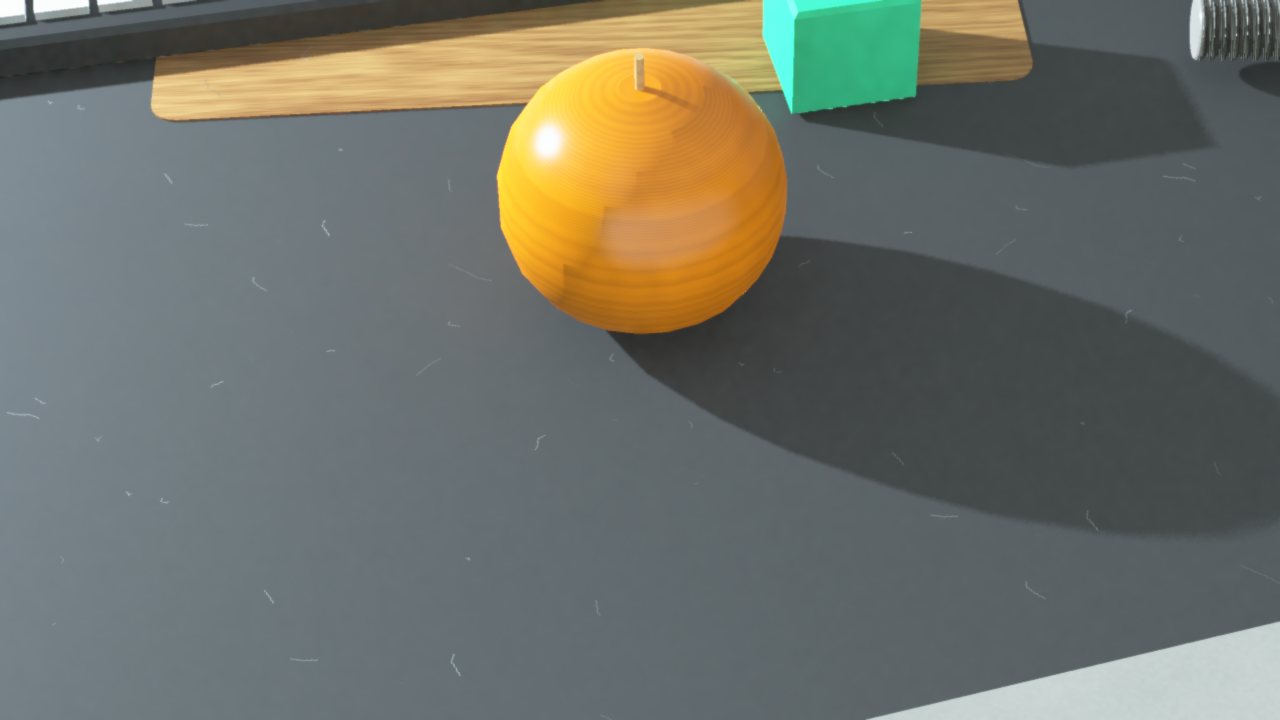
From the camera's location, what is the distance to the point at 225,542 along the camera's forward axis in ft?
2.31

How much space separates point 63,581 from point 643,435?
153mm

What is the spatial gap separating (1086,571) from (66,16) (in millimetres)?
355

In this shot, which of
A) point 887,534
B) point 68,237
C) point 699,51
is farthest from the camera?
point 699,51

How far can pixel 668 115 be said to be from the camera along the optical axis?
71.1cm

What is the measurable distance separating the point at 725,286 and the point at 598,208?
0.04m

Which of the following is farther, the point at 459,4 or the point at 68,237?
the point at 459,4

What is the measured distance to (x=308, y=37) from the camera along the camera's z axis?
33.33 inches

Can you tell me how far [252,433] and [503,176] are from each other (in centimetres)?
9.5

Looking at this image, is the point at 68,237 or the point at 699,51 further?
the point at 699,51

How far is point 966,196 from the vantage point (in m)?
0.79

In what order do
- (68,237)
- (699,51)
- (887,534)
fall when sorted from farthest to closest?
(699,51)
(68,237)
(887,534)

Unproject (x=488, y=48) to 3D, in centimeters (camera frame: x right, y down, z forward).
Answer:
(-4.6, -9.5, 84.3)

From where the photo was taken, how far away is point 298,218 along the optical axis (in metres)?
0.79

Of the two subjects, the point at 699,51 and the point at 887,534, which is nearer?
the point at 887,534

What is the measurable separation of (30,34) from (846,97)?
0.24m

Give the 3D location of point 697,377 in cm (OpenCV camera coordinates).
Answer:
(1.5, 0.5, 74.2)

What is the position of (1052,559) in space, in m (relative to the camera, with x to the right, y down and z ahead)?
(0.103, 0.050, 0.694)

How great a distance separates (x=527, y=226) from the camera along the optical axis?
720 mm

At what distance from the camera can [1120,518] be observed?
0.70 metres

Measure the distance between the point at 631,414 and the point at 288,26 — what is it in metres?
0.19

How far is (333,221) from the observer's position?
78.9 cm

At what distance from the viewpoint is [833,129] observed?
2.670ft
